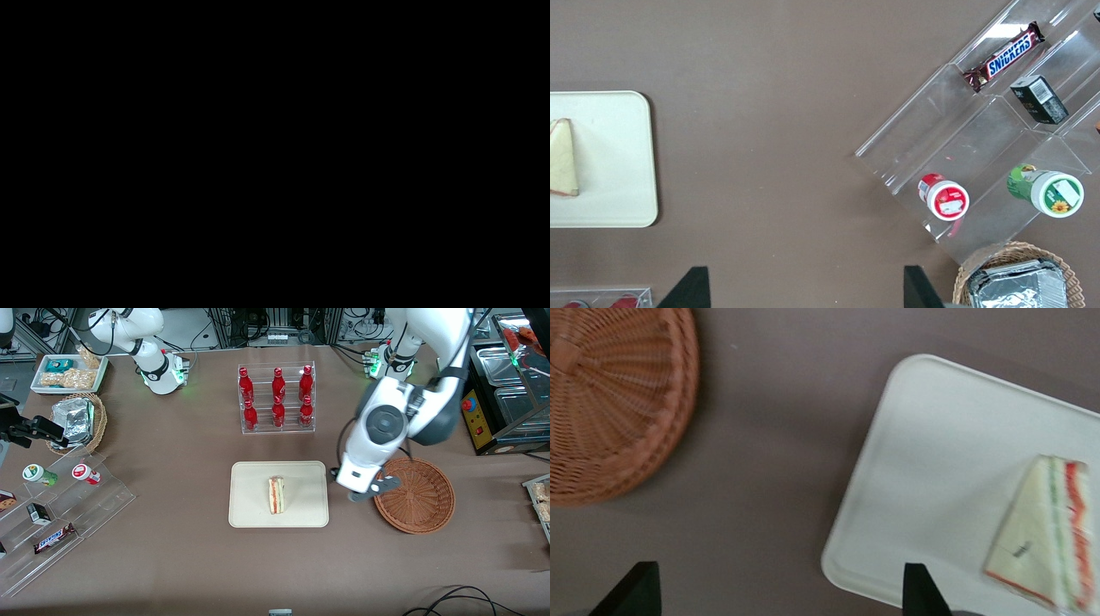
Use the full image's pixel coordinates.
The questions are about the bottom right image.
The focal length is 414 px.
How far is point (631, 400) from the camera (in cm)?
41.8
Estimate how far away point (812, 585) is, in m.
0.465
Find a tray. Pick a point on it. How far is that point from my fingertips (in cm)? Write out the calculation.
Where the fingertips would meet: pixel (784, 568), depth ≈ 16.3 cm
Tray: pixel (929, 462), depth ≈ 42.2 cm
Ahead = object depth − fingertip depth = 42.2 − 16.3 = 25.9 cm
Right of the fingertips ≈ 12.8 cm
Down from the fingertips ≈ -2.5 cm
Distance = √(ahead² + right² + down²) = √(25.9² + 12.8² + (-2.5)²) = 29.0 cm
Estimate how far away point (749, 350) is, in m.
0.410
